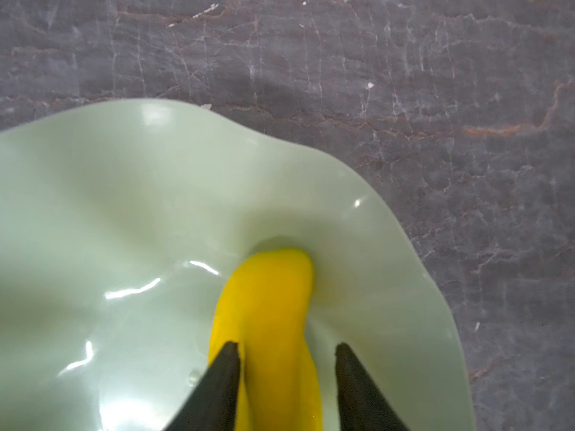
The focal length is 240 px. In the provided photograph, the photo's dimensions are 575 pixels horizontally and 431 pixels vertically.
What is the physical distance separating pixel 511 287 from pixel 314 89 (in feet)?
0.644

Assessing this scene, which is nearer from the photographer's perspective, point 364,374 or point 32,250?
point 364,374

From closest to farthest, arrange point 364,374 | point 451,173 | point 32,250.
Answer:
point 364,374, point 32,250, point 451,173

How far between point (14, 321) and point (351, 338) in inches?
6.60

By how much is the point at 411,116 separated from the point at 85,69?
0.201 meters

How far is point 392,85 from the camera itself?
0.168 m

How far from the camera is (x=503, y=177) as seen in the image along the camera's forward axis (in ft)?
0.594

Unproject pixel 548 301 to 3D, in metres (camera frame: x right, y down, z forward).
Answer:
(0.200, 0.062, 0.182)

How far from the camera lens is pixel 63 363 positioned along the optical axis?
123 mm

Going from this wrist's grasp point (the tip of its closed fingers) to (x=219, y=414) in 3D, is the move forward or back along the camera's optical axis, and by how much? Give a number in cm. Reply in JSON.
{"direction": "back", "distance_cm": 2.5}

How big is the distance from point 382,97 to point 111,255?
0.187 meters

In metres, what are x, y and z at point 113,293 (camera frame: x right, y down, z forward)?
(-0.090, 0.038, 0.128)

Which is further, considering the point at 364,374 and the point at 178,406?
the point at 178,406

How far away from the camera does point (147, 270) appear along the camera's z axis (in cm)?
13.0

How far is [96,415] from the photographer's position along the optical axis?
4.92 inches

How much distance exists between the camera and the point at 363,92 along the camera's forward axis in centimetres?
16.3

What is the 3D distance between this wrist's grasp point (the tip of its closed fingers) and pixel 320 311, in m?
0.051

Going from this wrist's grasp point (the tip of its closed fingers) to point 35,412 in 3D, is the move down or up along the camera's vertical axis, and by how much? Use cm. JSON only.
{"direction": "down", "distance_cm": 3.9}

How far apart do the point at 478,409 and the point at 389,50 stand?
0.243 metres

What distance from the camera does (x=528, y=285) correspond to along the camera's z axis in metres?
0.180

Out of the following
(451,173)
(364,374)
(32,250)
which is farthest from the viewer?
(451,173)

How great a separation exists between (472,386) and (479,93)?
20.0 centimetres

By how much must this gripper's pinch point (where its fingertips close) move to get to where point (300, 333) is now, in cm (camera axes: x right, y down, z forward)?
(0.5, -0.4, 0.7)

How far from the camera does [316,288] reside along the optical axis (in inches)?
5.52

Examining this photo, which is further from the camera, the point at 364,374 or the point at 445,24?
the point at 445,24

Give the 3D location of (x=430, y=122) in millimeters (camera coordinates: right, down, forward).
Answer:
(103, -62, 172)

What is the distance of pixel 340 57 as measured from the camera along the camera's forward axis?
0.161 meters
